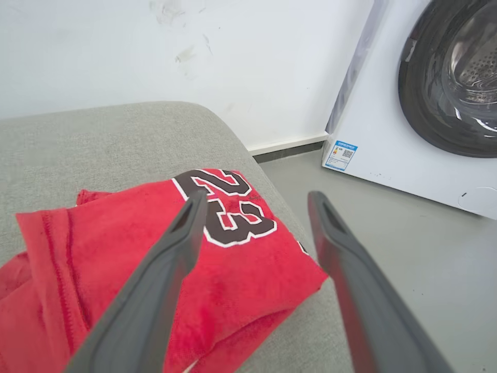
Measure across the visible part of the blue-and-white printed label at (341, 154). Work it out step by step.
Physical size ≈ 9.3 cm
Edge pixels: (334, 168), (347, 143)
Size in the image = √((347 − 334)² + (168 − 143)²) = 28 px
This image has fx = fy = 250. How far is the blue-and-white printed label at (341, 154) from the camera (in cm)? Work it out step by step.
Distance from the camera = focal length × physical size / size in the image = 250 × 9.3 / 28 = 83.0 cm
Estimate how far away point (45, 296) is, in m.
0.139
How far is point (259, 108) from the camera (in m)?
0.710
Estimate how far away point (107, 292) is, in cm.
15.2
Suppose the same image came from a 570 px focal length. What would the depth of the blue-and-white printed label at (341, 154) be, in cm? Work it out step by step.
Distance from the camera = focal length × physical size / size in the image = 570 × 9.3 / 28 = 189.3 cm
